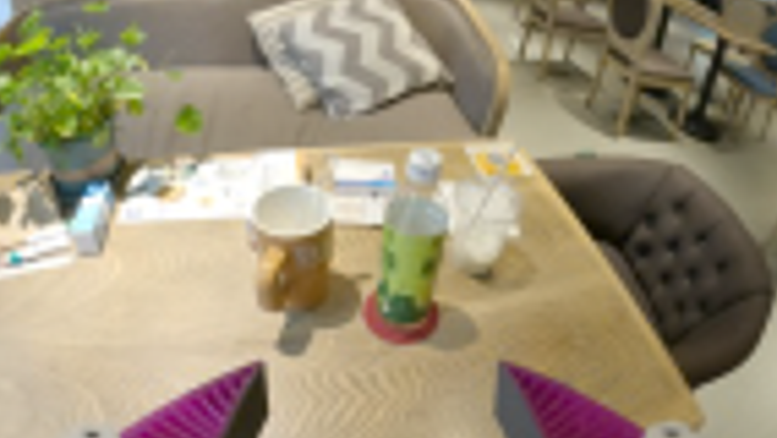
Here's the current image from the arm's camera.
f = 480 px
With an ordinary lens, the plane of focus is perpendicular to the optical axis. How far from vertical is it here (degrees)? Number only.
40
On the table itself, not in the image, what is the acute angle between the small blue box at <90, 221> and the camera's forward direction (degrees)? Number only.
17
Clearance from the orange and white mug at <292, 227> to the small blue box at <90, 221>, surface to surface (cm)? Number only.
25
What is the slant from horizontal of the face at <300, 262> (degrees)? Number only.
88
